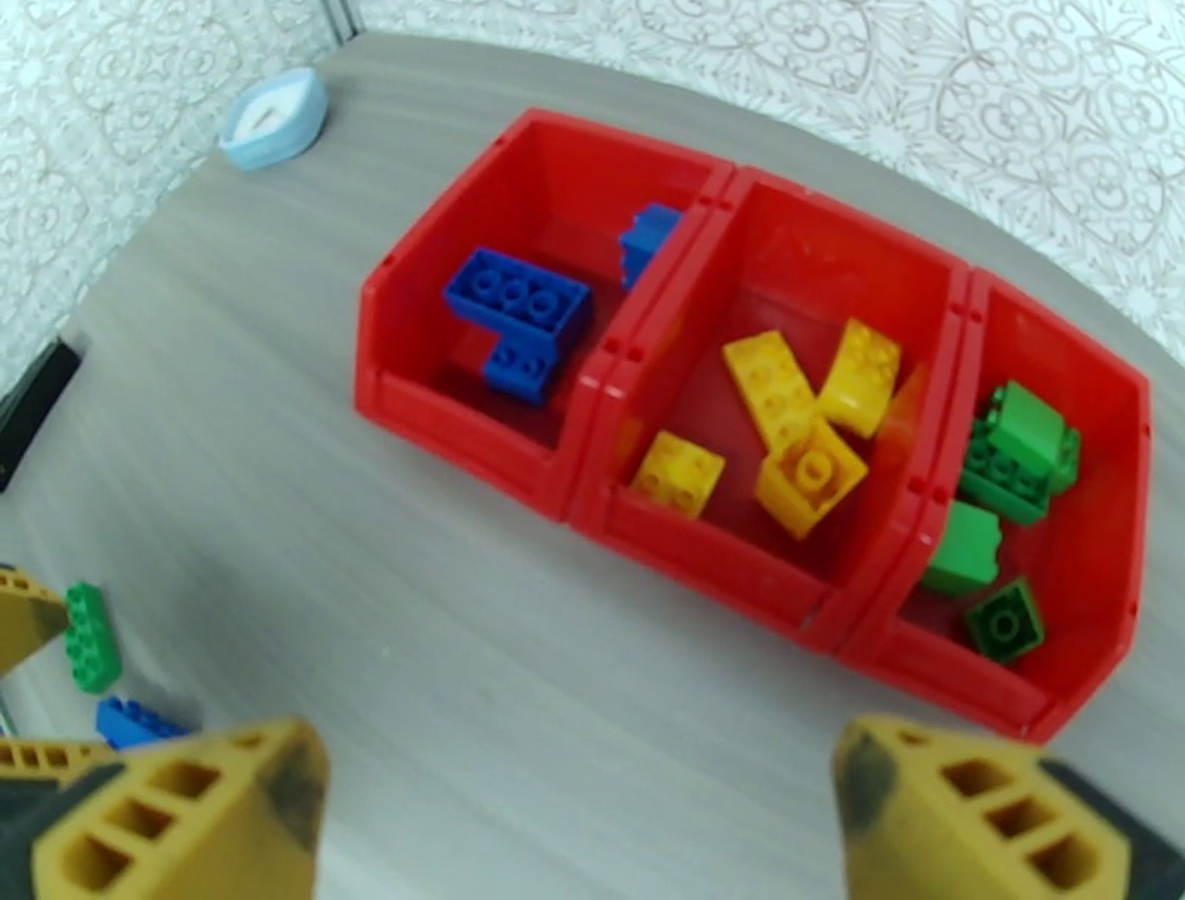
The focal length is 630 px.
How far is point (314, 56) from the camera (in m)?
0.553
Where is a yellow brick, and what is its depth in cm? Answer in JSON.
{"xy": [858, 391], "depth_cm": 26.8}
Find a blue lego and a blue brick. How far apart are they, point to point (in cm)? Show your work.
Blue lego: at (125, 723), depth ≈ 22.4 cm
Blue brick: at (536, 307), depth ≈ 28.1 cm
Offset across the image ≈ 30.1 cm
Depth offset = 28.1 - 22.4 = 5.7 cm
Straight-line distance = sqrt(offset across the image^2 + depth offset^2) = sqrt(30.1^2 + 5.7^2) = 30.6 cm
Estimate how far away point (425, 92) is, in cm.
44.7
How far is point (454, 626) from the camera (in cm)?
26.9
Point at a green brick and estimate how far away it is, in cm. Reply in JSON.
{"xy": [965, 567], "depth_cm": 22.2}
